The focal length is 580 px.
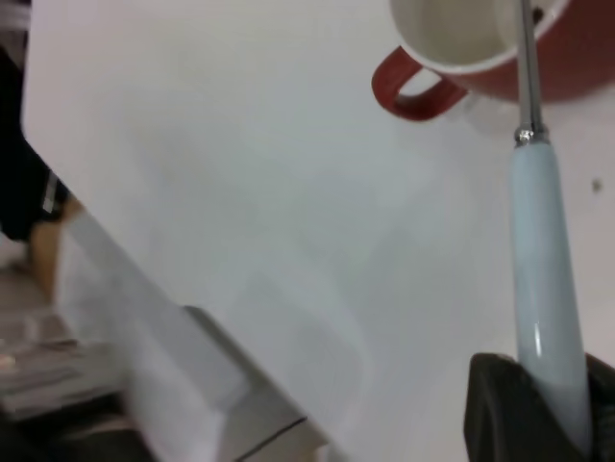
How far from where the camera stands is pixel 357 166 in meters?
0.360

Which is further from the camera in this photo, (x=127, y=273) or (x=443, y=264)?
(x=127, y=273)

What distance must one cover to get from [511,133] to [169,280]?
1.147 ft

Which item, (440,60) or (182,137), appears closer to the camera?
(440,60)

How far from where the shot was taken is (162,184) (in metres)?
0.527

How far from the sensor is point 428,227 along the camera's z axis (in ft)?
1.077

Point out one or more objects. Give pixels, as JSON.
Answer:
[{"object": "blue spoon", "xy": [543, 249]}]

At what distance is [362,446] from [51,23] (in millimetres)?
567

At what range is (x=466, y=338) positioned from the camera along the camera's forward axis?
32.0 centimetres

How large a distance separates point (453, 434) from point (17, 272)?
290.1cm

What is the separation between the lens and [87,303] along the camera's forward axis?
4.641 feet

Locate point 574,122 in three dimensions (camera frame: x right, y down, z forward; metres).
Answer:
(0.122, -0.051, 0.265)

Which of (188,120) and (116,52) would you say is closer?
(188,120)

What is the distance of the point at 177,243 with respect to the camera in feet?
1.715

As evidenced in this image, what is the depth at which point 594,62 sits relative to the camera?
0.213 metres

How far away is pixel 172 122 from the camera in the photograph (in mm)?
506

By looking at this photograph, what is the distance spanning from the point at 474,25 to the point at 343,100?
0.132 meters

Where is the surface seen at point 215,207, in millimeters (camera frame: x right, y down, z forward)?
(-70, -24, 473)
